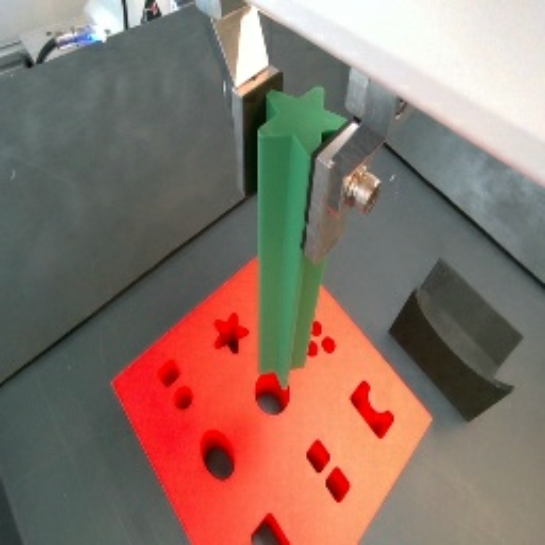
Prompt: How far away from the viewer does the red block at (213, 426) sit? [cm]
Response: 31.3 centimetres

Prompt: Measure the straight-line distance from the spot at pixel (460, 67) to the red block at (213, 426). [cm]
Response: 29.7 centimetres

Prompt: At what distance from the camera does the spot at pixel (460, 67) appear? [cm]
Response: 6.5 centimetres

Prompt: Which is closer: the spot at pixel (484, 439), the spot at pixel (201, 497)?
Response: The spot at pixel (201, 497)

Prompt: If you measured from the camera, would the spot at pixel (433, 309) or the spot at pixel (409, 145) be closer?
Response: The spot at pixel (433, 309)

